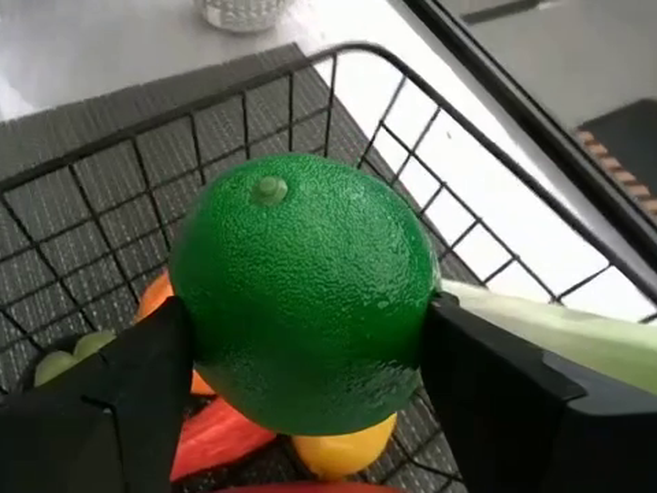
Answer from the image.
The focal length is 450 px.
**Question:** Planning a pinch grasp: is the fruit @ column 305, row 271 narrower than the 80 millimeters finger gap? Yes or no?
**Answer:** yes

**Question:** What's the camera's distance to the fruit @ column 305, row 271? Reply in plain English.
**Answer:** In camera coordinates, the fruit @ column 305, row 271 has a depth of 8.6 centimeters.

